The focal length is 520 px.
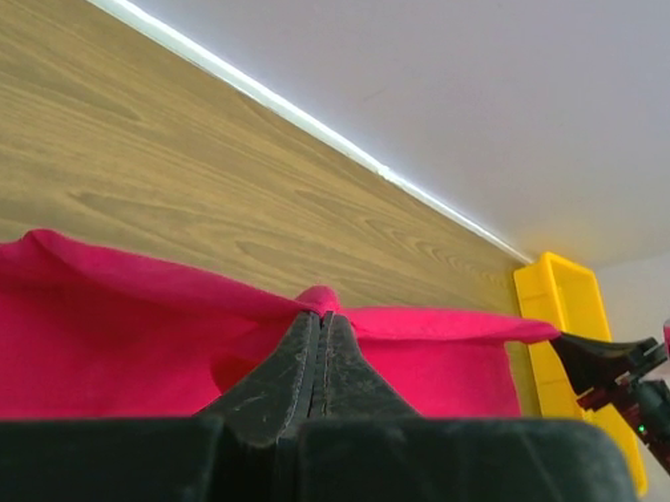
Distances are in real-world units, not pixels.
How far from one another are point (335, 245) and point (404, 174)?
0.179 metres

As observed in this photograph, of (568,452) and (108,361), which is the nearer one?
(568,452)

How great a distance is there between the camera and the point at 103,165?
13.02 inches

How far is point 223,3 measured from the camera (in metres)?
0.391

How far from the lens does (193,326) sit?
0.290 metres

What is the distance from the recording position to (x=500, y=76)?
474mm

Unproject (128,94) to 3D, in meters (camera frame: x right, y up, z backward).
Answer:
(-0.142, 0.107, -0.360)

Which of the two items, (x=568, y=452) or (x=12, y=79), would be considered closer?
(x=568, y=452)

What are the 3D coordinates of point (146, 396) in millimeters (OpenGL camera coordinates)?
(-102, -79, -281)

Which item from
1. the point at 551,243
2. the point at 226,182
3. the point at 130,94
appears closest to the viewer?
the point at 130,94

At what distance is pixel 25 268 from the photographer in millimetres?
253

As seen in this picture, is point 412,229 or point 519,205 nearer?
point 412,229

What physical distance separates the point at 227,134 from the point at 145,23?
0.099m

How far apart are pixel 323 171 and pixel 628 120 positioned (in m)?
0.326

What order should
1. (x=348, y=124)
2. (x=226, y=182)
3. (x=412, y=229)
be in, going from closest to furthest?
(x=226, y=182)
(x=348, y=124)
(x=412, y=229)

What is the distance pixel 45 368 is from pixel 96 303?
39mm

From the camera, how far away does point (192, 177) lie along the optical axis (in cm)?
38.1

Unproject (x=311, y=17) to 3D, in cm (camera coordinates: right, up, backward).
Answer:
(-1.8, 18.1, -40.7)

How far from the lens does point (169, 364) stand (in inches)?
11.25

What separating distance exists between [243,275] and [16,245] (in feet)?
0.541

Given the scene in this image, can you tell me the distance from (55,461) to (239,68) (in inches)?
18.06

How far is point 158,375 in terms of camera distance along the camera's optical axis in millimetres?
283

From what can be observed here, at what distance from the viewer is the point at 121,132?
0.348 metres
